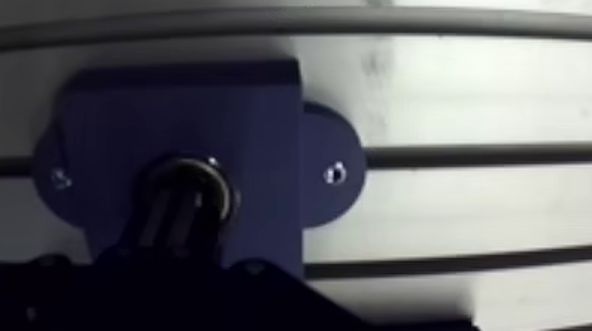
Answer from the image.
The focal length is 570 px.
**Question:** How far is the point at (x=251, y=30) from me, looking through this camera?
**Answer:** 18.4 centimeters

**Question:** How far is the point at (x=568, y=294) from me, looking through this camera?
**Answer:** 23.9 centimeters

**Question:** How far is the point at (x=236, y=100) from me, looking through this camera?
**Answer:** 16.7 centimeters

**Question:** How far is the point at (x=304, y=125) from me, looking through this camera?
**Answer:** 18.6 centimeters

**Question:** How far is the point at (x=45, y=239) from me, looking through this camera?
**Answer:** 21.5 centimeters

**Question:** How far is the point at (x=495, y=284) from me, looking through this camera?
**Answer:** 23.3 centimeters

